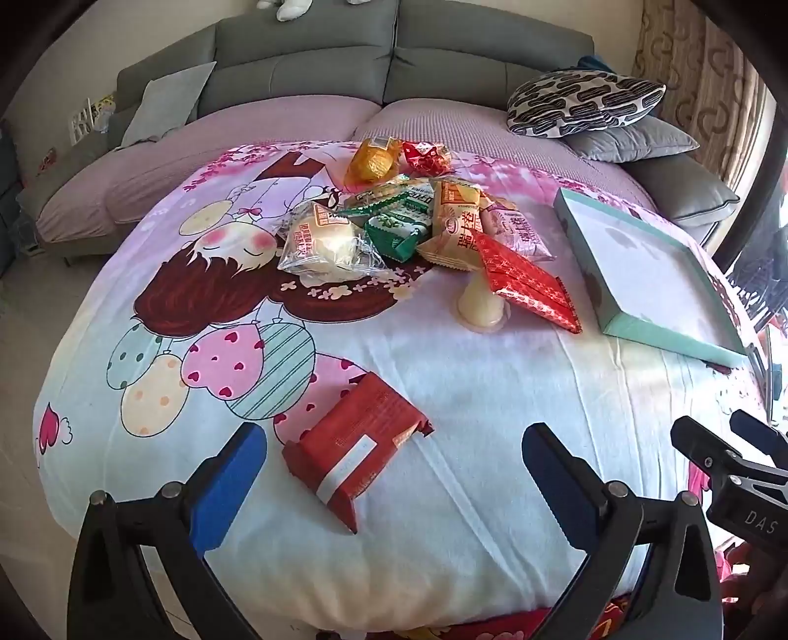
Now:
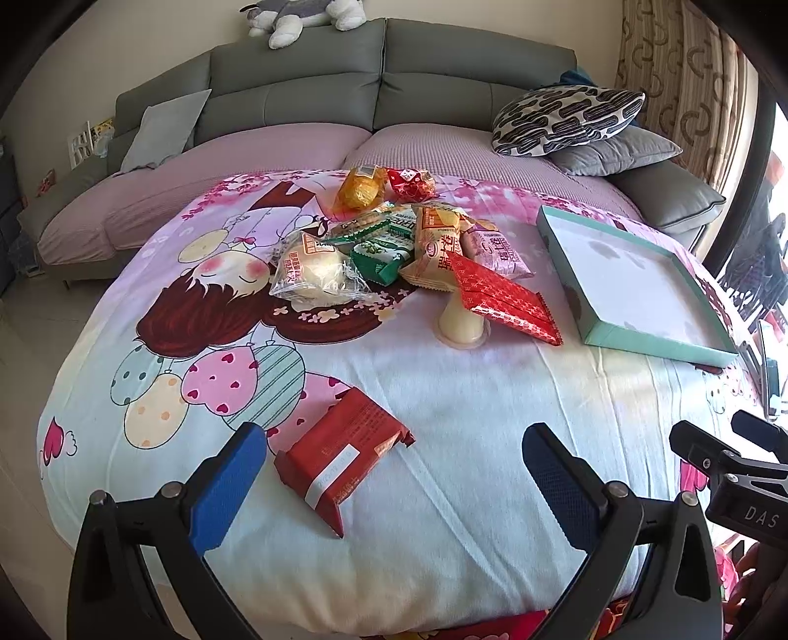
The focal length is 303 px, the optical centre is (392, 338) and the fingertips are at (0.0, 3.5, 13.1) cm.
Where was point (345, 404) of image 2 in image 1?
[361, 391]
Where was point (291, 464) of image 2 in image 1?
[302, 455]
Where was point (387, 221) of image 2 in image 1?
[405, 194]
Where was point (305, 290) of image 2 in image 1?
[316, 265]
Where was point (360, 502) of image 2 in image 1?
[374, 496]
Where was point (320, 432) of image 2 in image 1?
[334, 422]
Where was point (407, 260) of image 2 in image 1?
[425, 236]
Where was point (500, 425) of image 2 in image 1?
[521, 415]
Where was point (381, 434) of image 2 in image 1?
[400, 424]
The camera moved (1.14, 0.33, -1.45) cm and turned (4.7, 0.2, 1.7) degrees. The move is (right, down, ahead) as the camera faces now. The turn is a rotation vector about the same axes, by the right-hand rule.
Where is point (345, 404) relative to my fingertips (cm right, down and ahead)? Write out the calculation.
In image 1: (361, 391)
Lens distortion: too large to triangulate
Estimated depth ≈ 17.3 cm
Right of the camera ≈ -2.8 cm
Down from the camera ≈ 3.9 cm
Offset = (right, down, depth) - fingertips = (-2.8, 3.9, 17.3) - (0.0, 3.5, 13.1) = (-2.8, 0.4, 4.2) cm
Between the fingers? no
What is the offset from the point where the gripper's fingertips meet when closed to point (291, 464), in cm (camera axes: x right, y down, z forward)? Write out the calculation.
In image 1: (302, 455)
Lens distortion: too large to triangulate
Estimated depth ≈ 14.9 cm
Right of the camera ≈ -5.5 cm
Down from the camera ≈ 6.9 cm
Offset = (right, down, depth) - fingertips = (-5.5, 6.9, 14.9) - (0.0, 3.5, 13.1) = (-5.5, 3.4, 1.8) cm
Between the fingers? no
